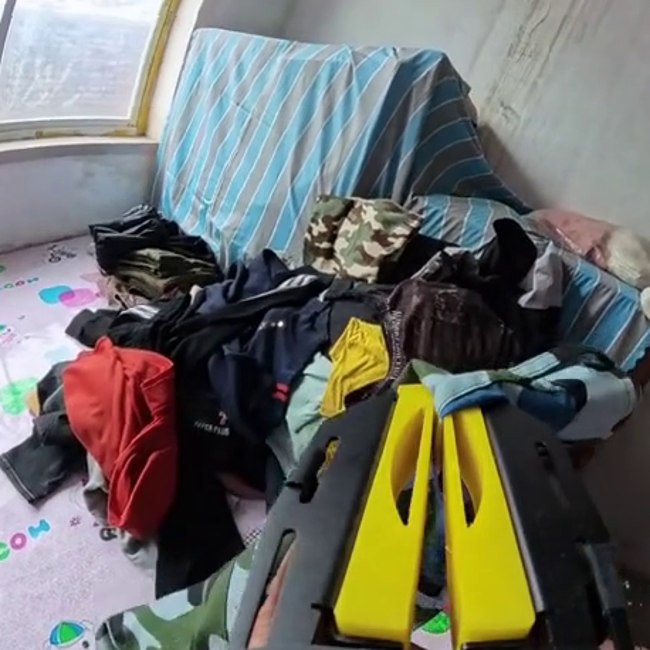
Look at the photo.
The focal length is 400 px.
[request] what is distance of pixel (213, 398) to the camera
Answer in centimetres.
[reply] 91.1 cm
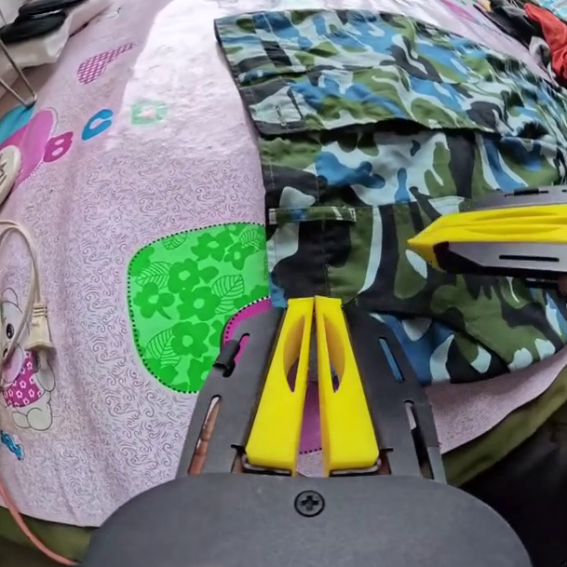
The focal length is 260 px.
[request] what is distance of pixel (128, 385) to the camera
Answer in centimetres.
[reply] 14.8 cm
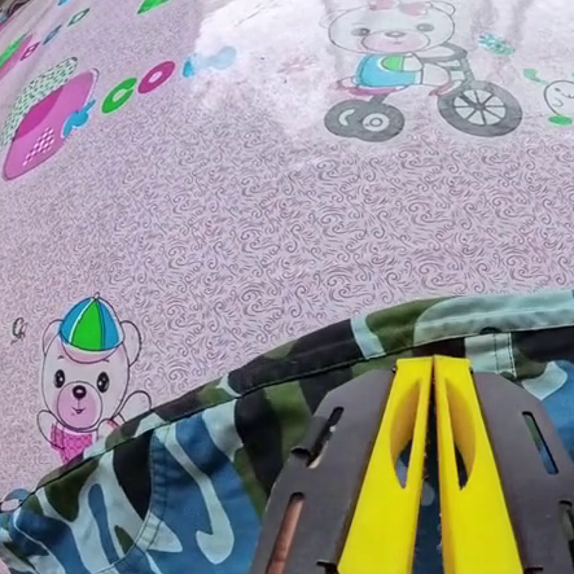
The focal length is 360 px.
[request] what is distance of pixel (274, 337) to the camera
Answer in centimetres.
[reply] 18.1 cm
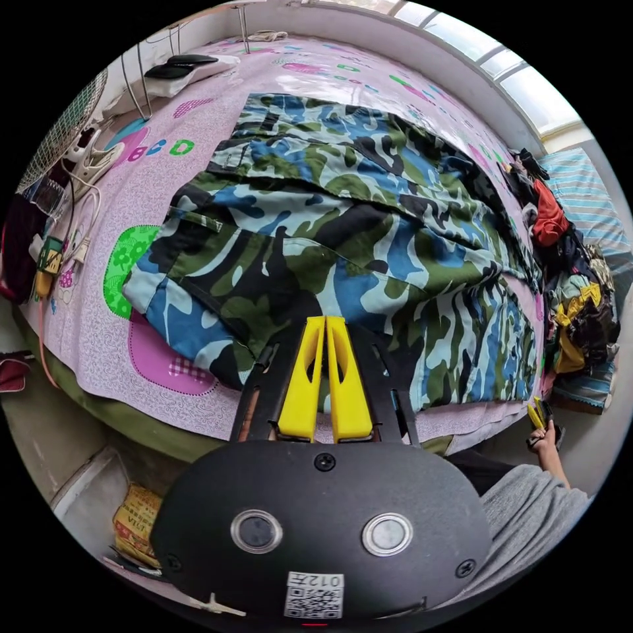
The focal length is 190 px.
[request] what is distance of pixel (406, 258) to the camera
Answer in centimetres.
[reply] 20.3 cm
